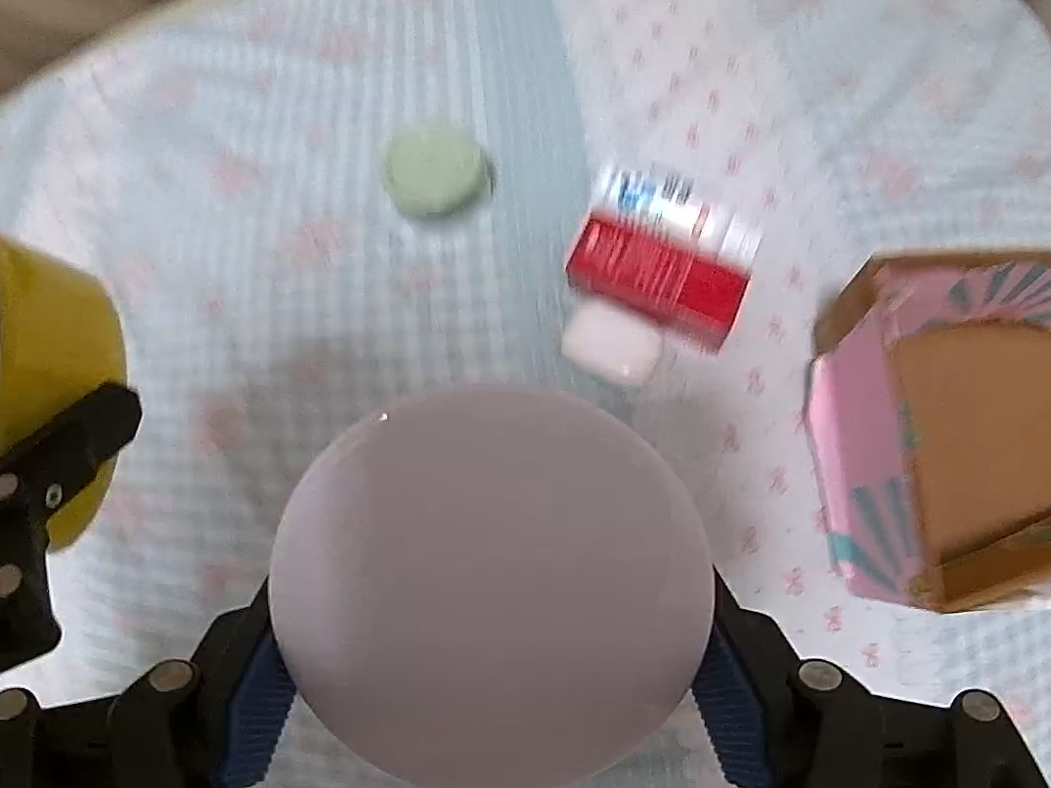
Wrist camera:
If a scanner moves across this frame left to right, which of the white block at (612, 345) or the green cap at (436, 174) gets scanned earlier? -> The green cap.
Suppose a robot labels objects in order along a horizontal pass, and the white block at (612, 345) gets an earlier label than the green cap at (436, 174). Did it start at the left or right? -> Right.
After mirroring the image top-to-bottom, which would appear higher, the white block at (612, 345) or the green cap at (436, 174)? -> The white block.
